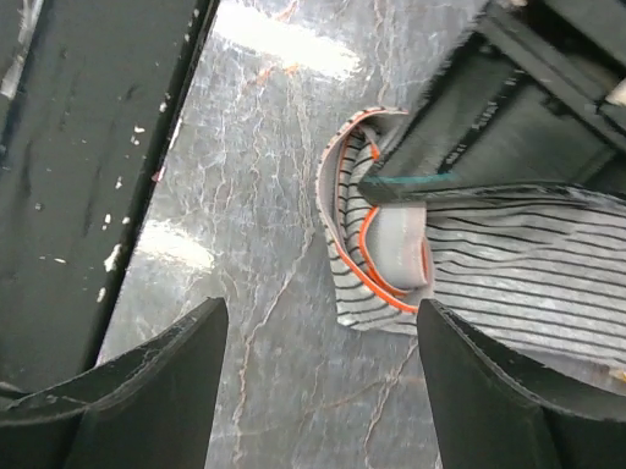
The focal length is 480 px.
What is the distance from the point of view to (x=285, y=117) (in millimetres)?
222

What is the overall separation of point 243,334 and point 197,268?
0.125 ft

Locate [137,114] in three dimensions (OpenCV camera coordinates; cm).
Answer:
(-7.8, -5.4, 21.6)

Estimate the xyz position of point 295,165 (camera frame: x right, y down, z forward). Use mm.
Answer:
(-8, -32, 224)

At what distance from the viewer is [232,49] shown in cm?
21.8

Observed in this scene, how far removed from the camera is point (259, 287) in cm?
22.7

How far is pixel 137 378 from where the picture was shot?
0.088 metres

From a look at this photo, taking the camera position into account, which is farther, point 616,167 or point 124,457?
point 616,167

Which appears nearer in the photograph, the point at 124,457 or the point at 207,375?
the point at 124,457

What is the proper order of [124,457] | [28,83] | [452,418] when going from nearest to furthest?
[124,457] < [452,418] < [28,83]

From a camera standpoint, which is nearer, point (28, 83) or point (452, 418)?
point (452, 418)

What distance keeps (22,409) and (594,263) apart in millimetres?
236

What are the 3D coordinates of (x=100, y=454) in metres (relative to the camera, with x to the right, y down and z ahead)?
(-0.030, 0.031, 0.067)

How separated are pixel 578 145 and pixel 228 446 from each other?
0.200m

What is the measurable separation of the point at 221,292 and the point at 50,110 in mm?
109

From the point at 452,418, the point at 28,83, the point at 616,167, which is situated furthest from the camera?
the point at 28,83

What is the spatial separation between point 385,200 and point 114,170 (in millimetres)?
121

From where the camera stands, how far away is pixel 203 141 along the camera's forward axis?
0.220 metres

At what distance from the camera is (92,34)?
8.32 inches

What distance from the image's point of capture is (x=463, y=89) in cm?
17.0

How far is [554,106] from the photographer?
0.154m

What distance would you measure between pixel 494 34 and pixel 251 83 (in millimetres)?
109

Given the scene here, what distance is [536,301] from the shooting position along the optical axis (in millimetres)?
227
